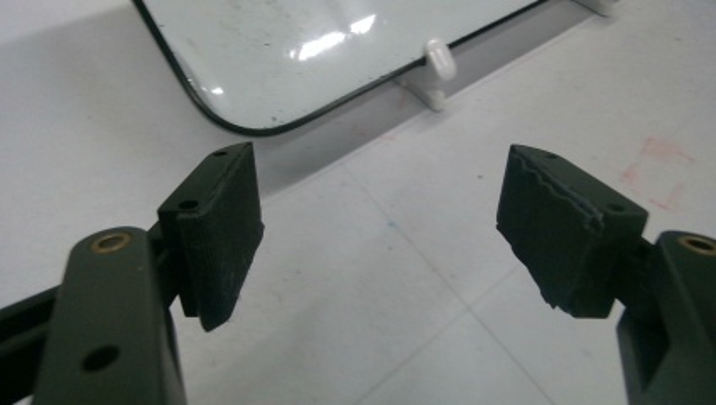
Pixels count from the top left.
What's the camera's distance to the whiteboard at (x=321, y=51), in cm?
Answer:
16.6
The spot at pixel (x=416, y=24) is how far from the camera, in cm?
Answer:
18.5
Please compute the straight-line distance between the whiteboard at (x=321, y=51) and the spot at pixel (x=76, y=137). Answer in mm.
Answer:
140
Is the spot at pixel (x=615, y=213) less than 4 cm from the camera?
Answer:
no
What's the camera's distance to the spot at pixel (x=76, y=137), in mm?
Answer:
193
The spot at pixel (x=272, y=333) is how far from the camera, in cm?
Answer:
14.4
